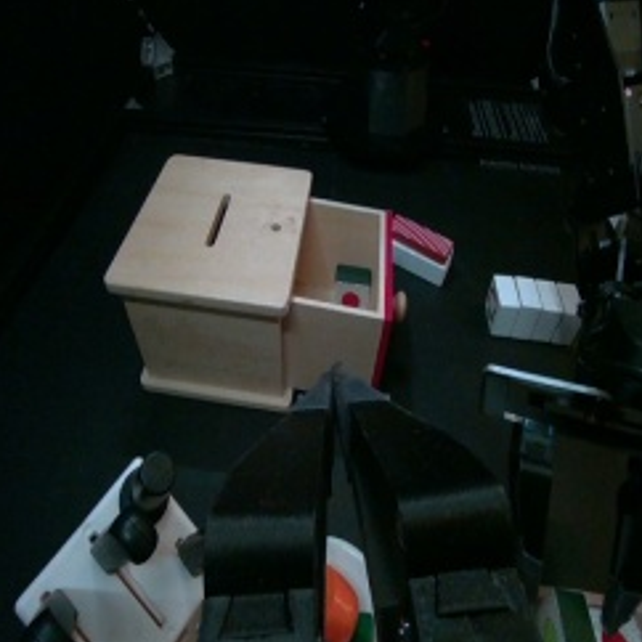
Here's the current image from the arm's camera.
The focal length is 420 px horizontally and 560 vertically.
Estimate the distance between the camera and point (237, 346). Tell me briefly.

Around 0.402 metres.

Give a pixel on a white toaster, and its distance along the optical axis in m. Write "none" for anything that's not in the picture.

none

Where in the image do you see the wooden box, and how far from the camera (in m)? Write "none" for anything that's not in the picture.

(226, 279), 0.374 metres

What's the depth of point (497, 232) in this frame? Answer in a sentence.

The camera is 0.625 metres from point (497, 232).

